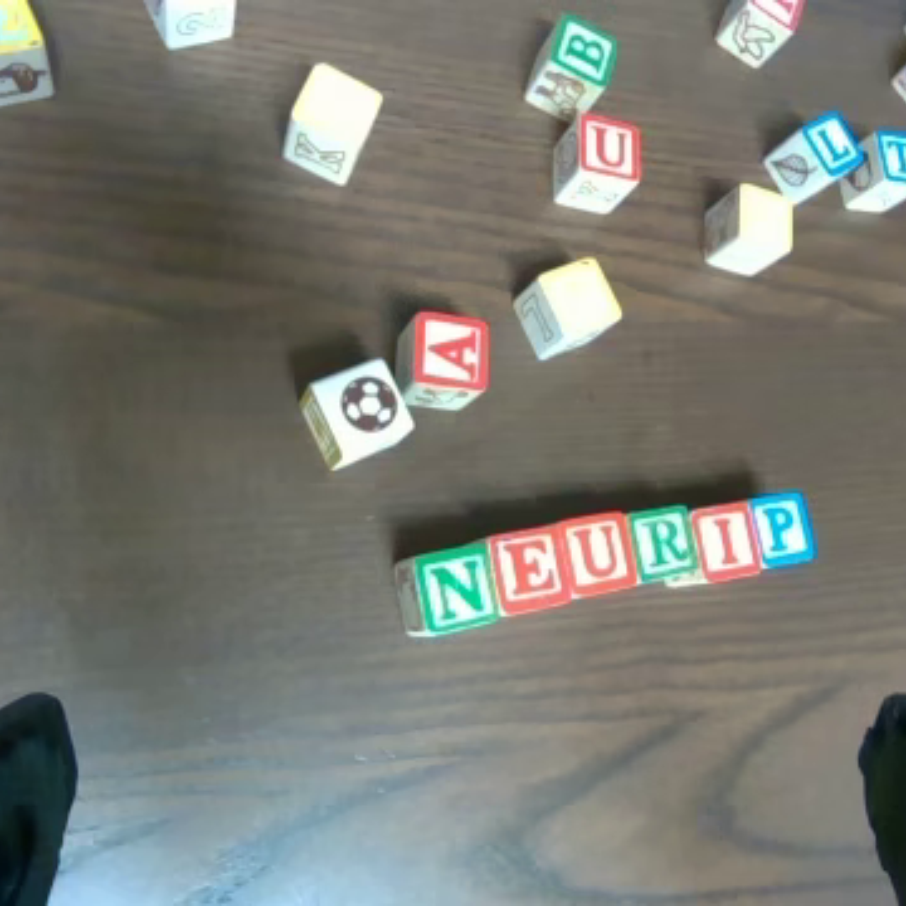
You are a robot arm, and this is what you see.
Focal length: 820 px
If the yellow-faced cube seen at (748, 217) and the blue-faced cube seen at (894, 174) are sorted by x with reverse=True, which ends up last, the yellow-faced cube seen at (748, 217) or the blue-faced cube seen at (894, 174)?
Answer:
the yellow-faced cube
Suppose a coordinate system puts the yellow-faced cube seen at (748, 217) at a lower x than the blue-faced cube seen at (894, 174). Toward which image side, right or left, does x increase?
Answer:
right
